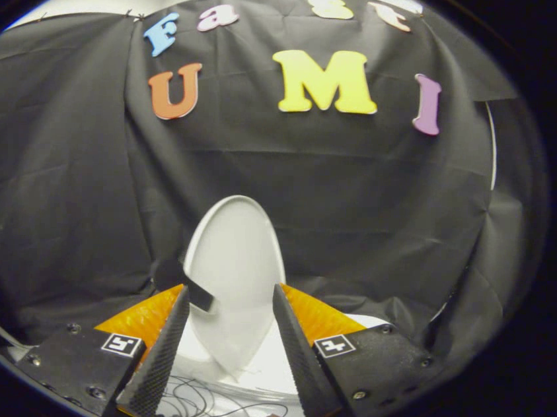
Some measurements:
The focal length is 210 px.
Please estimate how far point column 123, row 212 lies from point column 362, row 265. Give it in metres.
I get 1.32 metres.
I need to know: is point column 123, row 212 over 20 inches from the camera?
yes
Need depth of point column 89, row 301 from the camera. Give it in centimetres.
Somewhere near 69 centimetres.
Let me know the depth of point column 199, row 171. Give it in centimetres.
102 centimetres or so.
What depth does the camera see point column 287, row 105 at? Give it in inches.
Roughly 31 inches from the viewpoint.
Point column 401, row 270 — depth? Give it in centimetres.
It's roughly 95 centimetres from the lens.
